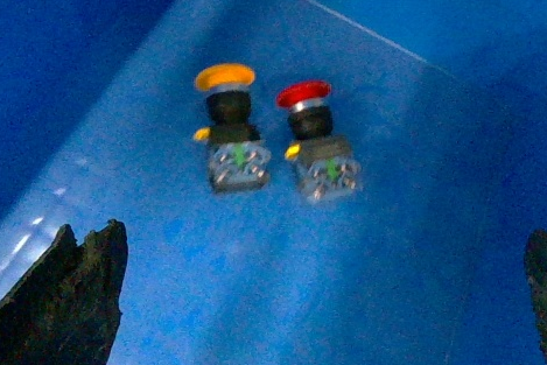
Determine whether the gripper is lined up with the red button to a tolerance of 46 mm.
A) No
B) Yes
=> A
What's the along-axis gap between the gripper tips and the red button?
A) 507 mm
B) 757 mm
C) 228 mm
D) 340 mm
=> C
